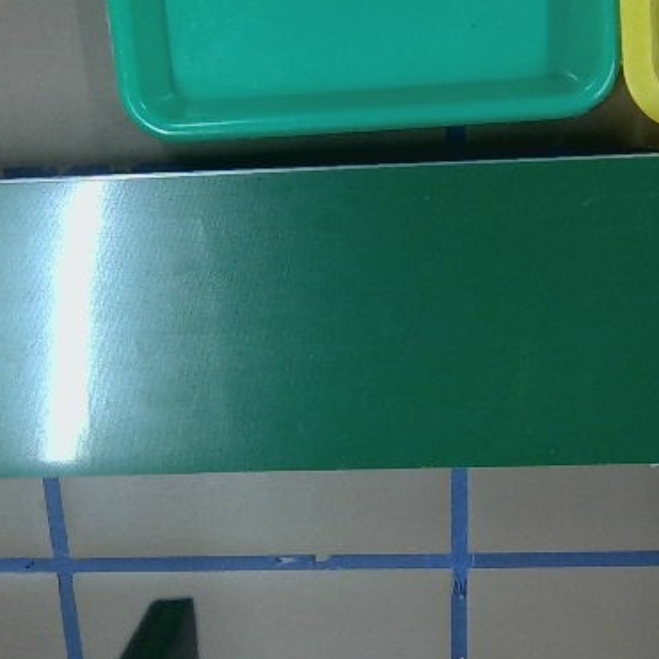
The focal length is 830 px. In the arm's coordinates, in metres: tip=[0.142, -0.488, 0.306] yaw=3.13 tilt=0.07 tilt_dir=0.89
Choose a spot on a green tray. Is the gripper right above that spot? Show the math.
Green tray: at (277, 13)
Where the gripper would land: (430, 350)
Error right in the image ≈ -0.077 m
Error up in the image ≈ 0.168 m
Image right, in the arm's axes = (cos(yaw), sin(yaw)) = (cos(3.13), sin(3.13)) = (-1.000, 0.012)
Image up, in the arm's axes = (-sin(yaw), cos(yaw)) = (-0.012, -1.000)
Move = error right × image right + error up × image up = -0.077 × (-1.000, 0.012) + 0.168 × (-0.012, -1.000) = (0.075, -0.169) m
Target = tip + move = (0.142, -0.488) + (0.075, -0.169) = (0.217, -0.657) m
Distance to move = √(0.075² + (-0.169)²) = 0.185 m
Lined up (within 0.02 m)? 0.185 ≥ 0.02, so no
